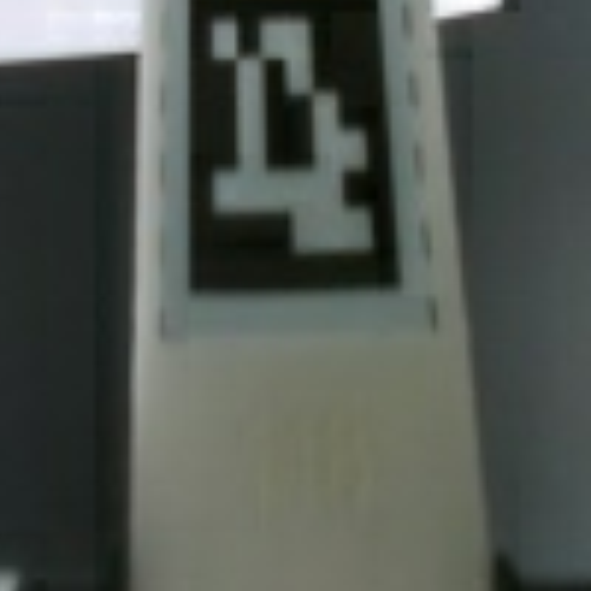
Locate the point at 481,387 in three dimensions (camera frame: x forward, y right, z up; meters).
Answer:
(0.308, 0.060, -0.016)

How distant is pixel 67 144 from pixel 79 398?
0.224 ft

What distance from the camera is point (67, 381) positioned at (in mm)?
293

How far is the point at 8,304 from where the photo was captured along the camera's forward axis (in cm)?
27.3

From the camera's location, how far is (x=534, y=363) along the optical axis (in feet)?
0.999

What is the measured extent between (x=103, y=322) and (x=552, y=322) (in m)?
0.138

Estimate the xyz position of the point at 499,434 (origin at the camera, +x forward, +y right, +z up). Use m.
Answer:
(0.322, 0.068, -0.026)

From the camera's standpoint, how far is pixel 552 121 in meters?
0.253

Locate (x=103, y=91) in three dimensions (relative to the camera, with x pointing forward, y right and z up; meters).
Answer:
(0.235, -0.049, 0.029)

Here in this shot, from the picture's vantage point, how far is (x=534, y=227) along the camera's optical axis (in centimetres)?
27.3

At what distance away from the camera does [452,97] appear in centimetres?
24.6

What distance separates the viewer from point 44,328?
0.279 meters

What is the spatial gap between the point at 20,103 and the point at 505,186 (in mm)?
133

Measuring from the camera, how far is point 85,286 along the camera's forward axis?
0.271m

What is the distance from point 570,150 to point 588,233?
2.4 cm

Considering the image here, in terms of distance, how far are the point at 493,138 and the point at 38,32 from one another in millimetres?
126

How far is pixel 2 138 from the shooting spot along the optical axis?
9.47 inches
